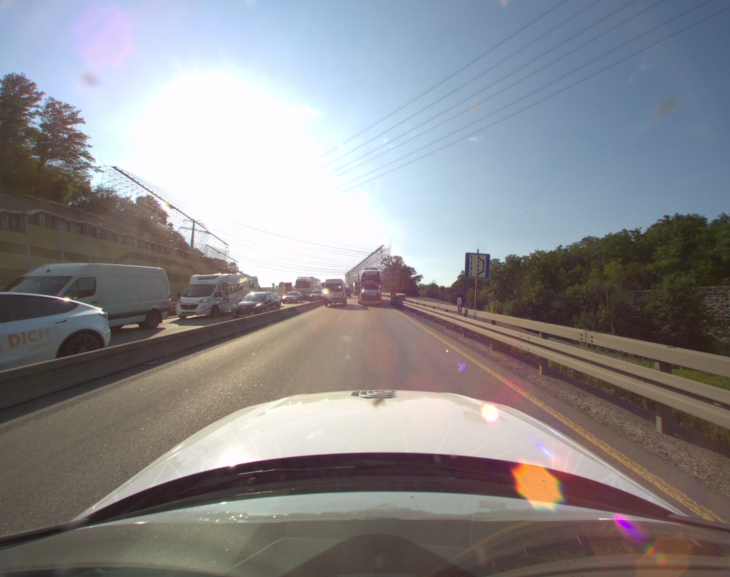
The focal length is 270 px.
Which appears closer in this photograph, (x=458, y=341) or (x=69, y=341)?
(x=69, y=341)

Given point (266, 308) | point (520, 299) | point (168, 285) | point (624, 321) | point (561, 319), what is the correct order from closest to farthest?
point (168, 285) < point (266, 308) < point (624, 321) < point (561, 319) < point (520, 299)

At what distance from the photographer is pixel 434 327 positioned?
11.2 meters

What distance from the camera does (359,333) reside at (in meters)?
9.75

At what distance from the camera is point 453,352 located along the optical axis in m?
6.67

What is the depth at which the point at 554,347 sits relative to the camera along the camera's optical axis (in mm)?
4249

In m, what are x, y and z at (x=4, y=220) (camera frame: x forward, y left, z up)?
(39.35, 52.65, 9.47)

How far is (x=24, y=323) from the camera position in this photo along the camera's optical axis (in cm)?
479

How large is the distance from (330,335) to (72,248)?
2568 inches

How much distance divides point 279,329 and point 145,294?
588 centimetres

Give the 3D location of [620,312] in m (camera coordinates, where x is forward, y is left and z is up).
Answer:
(50.90, -46.68, -4.69)

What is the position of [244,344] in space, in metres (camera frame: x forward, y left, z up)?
(8.09, 3.73, -1.67)

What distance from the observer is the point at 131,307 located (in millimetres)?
10696

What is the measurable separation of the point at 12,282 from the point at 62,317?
55748mm

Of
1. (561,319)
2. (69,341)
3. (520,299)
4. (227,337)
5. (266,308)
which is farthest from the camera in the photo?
(520,299)

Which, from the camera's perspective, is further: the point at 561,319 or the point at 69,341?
the point at 561,319

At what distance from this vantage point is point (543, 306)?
64.1 meters

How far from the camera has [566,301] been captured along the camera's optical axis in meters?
60.9

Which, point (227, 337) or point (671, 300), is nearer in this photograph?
point (227, 337)

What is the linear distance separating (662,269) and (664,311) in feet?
162

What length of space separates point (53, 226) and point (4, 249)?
9.71 meters

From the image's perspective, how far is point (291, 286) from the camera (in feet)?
162

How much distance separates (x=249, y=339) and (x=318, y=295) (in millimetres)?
28545
